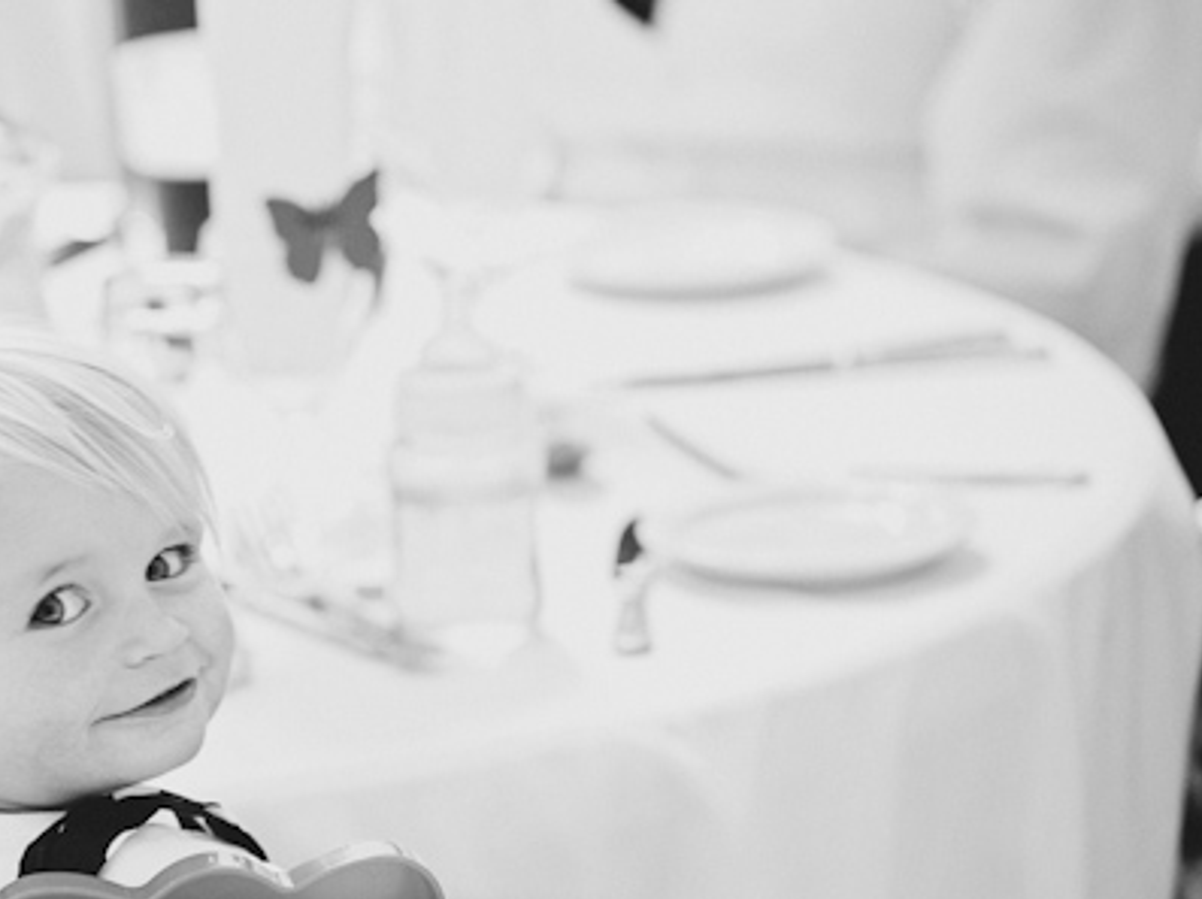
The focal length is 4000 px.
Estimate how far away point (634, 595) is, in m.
1.933
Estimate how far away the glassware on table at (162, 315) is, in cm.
231.9
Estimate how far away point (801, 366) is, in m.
2.357
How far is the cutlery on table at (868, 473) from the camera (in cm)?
214.0
